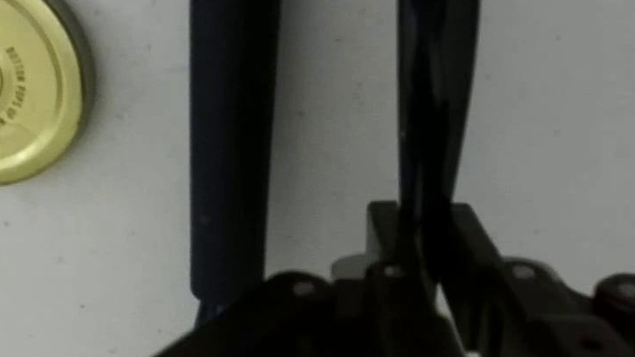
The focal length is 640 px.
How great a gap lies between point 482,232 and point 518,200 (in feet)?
0.19

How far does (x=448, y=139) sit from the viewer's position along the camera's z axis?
0.16 metres

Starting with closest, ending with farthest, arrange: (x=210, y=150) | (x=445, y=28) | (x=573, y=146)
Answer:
(x=445, y=28) < (x=210, y=150) < (x=573, y=146)

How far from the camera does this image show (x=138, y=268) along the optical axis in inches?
8.23

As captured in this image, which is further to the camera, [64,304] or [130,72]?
[64,304]

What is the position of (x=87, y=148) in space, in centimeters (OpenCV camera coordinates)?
(-7.0, -0.9, 19.3)

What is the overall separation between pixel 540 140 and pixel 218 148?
3.81 inches

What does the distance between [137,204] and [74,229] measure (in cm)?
2.2

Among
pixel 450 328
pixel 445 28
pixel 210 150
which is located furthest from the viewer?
pixel 210 150

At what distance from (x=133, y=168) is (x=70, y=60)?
0.124 ft

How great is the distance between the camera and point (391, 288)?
122mm

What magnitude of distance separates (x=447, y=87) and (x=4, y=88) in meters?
0.12

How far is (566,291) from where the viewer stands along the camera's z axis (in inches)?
4.87

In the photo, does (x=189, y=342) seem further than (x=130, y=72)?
No

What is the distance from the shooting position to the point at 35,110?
179 mm

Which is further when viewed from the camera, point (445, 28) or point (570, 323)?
point (445, 28)

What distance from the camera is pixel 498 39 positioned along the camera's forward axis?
18.1 cm

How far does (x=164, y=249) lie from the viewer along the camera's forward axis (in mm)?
207

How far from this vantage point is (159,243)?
0.676 ft

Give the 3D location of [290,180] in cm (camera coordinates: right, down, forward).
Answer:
(-0.9, 0.1, 19.7)

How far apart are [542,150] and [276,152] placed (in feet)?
0.27

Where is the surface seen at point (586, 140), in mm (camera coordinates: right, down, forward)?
(81, -12, 195)

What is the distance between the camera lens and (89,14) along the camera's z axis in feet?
0.58
